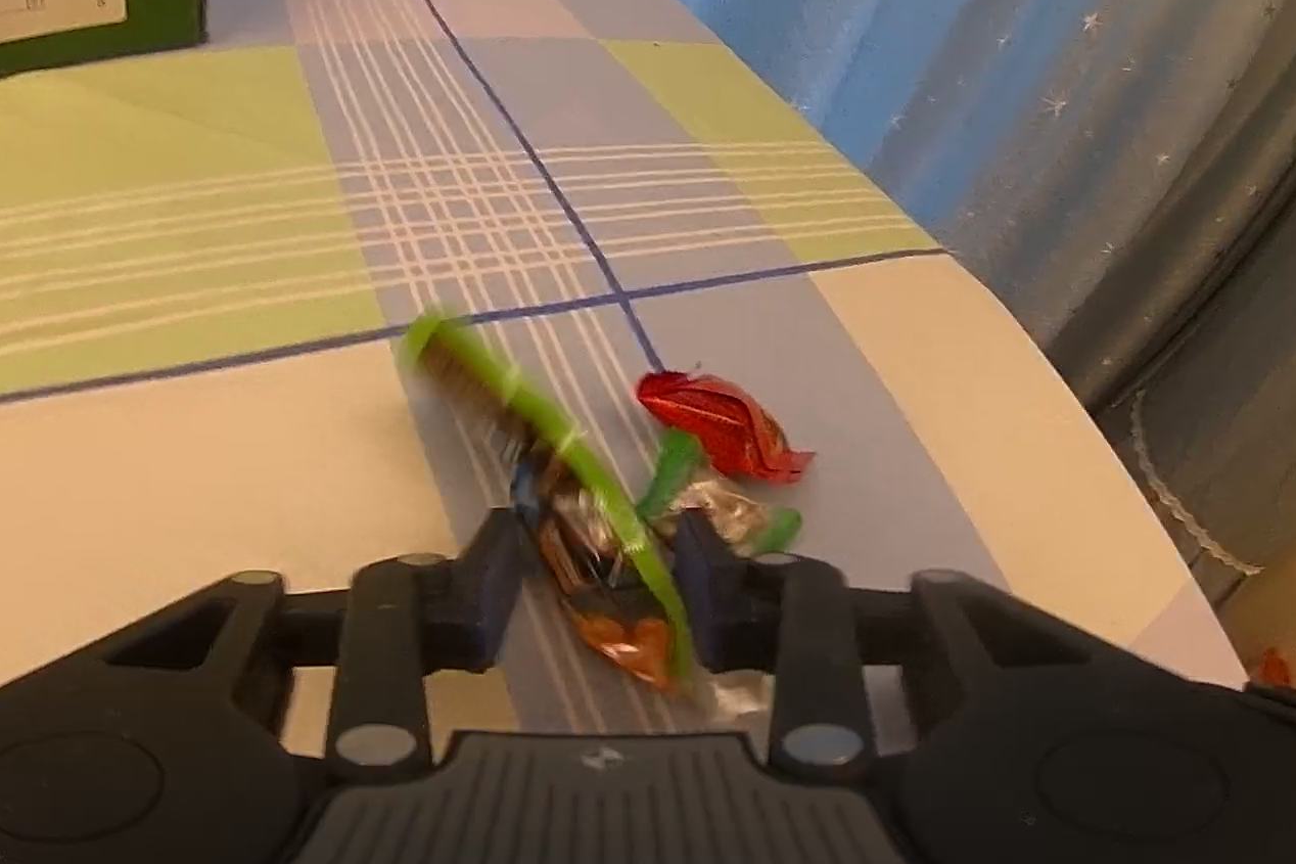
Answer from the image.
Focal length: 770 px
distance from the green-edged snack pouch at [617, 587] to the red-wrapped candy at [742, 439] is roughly 6.3 centimetres
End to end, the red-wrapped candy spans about 4.4 centimetres.
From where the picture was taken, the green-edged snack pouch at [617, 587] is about 14.6 centimetres away.
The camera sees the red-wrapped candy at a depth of 19.4 centimetres.
